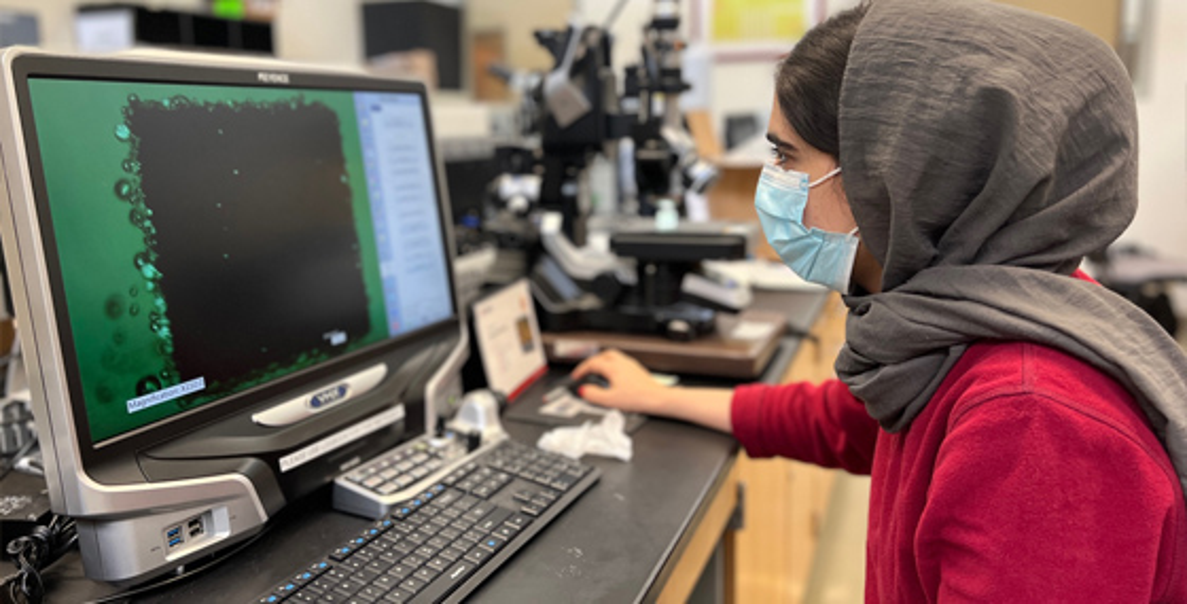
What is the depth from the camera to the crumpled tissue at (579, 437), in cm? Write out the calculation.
Edge pixels: (537, 441), (632, 447)
Actual size parallel to the image plane: about 12.7 cm
Size in the image = sqrt((632 - 537)^2 + (447 - 441)^2) = 95 px
Focal length: about 820 px
Depth = focal length * actual size / size in the image = 820 * 12.7 / 95 = 109.6 cm
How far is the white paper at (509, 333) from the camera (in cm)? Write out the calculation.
Edge pixels: (495, 292), (518, 395)
Actual size parallel to the image plane: about 17.6 cm
Size in the image = sqrt((518 - 495)^2 + (395 - 292)^2) = 106 px
Depth = focal length * actual size / size in the image = 820 * 17.6 / 106 = 136.2 cm
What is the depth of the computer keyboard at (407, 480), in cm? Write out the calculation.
Edge pixels: (335, 509), (462, 442)
Actual size parallel to the image plane: about 16.5 cm
Size in the image = sqrt((462 - 335)^2 + (509 - 442)^2) = 144 px
Depth = focal length * actual size / size in the image = 820 * 16.5 / 144 = 94.0 cm
